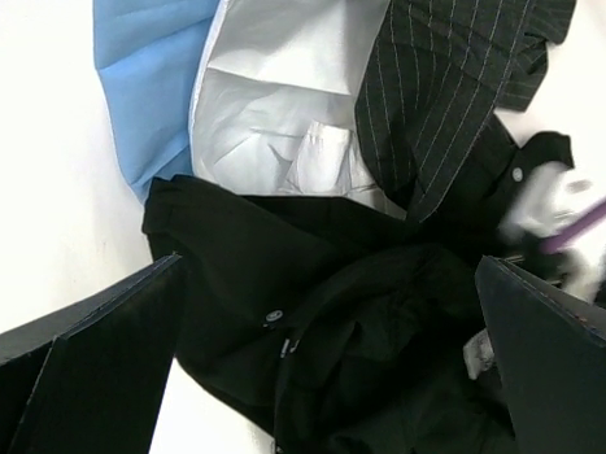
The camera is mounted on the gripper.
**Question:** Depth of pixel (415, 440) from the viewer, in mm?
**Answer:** 316 millimeters or so.

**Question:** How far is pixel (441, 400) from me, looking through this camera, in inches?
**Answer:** About 12.5 inches from the camera.

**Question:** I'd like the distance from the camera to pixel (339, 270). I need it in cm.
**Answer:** About 34.0 centimeters from the camera.

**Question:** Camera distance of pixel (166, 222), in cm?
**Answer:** Roughly 35.1 centimeters.

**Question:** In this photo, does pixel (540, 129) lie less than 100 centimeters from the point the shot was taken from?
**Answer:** Yes.

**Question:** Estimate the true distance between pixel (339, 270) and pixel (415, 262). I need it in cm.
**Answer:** Close to 5.1 centimeters.

